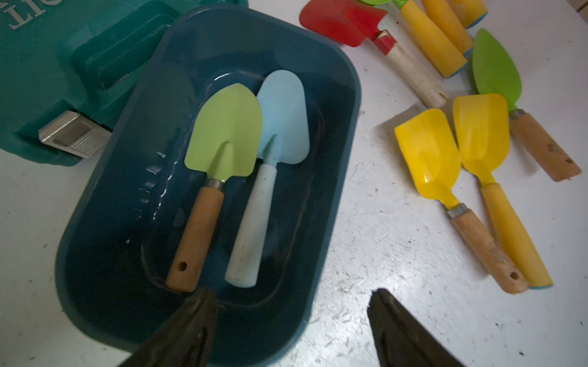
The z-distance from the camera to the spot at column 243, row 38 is 19.4 centimeters.
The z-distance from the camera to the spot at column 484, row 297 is 22.1 centimeters.
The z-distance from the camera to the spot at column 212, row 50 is 20.0 centimeters.
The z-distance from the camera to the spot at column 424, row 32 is 25.9 centimeters.
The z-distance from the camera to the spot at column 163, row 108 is 17.7 centimeters.
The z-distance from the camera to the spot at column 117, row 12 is 17.2 centimeters.
